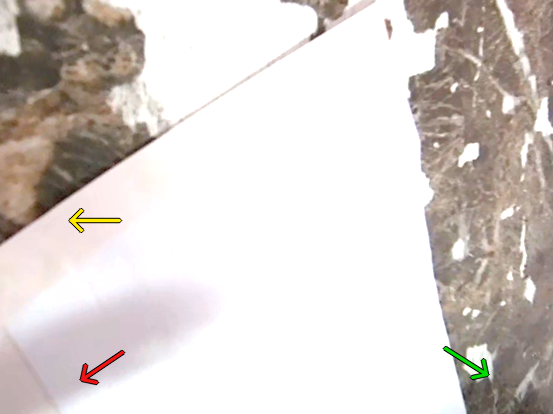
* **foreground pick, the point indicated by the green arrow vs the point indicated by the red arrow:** the point indicated by the red arrow
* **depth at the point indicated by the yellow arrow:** 9.3 centimetres
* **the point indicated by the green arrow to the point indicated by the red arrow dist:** 16.9 centimetres
